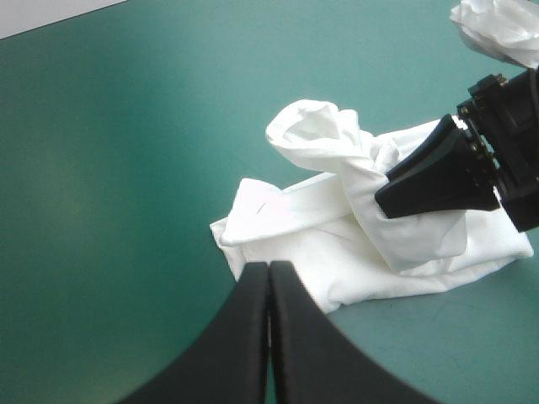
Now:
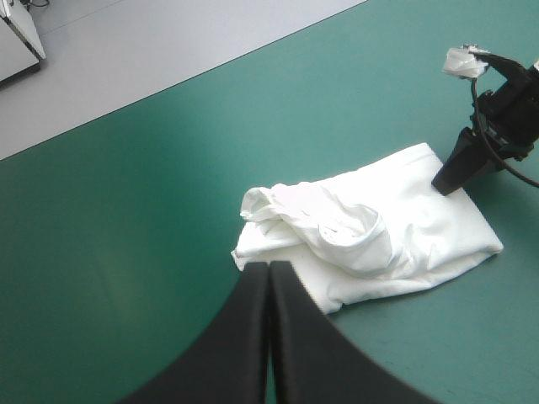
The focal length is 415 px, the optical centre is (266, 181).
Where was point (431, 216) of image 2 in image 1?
hidden
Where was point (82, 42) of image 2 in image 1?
out of view
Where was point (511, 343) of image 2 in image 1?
[526, 362]
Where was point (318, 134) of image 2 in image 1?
[327, 87]
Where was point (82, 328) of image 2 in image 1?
[21, 304]
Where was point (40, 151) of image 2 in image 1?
out of view
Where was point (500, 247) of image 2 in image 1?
[531, 253]
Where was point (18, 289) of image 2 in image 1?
out of view
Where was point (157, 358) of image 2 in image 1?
[116, 349]
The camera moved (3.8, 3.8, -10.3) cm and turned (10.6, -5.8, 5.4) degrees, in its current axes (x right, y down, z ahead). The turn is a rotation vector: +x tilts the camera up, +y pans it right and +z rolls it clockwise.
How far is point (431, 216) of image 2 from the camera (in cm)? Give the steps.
In image 1: hidden, so can't triangulate
Estimated depth: about 48.5 cm
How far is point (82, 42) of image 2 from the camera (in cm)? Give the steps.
In image 1: out of view, so can't triangulate
Estimated depth: about 209.5 cm
